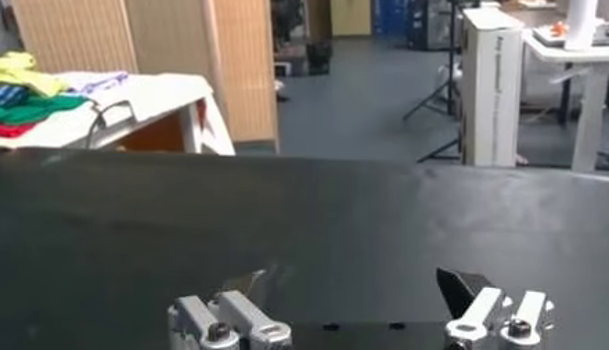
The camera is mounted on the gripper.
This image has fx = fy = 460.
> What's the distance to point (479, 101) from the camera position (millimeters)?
roughly 1201 mm
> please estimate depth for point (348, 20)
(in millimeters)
roughly 7292 mm
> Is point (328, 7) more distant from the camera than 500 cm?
yes
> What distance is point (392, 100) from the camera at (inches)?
roughly 154.3 in
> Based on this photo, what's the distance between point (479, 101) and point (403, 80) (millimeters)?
roughly 3441 mm
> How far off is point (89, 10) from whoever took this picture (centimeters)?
roughly 232.4 cm
